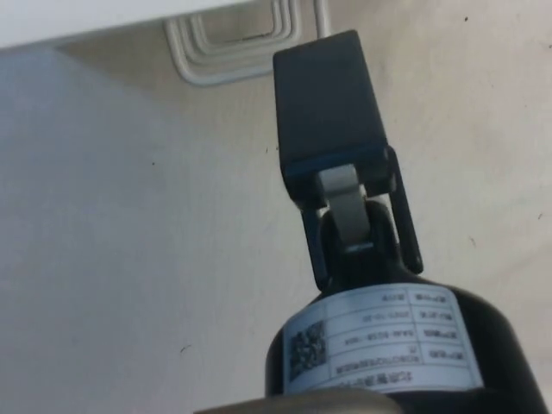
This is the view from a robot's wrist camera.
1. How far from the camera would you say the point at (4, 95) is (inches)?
Depth: 20.0in.
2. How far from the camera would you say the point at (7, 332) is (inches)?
Depth: 23.2in.
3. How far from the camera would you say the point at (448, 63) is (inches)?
Depth: 20.5in.
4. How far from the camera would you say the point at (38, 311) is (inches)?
Depth: 23.0in.
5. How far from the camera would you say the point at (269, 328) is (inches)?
Depth: 24.1in.
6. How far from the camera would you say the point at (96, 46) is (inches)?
Depth: 19.6in.
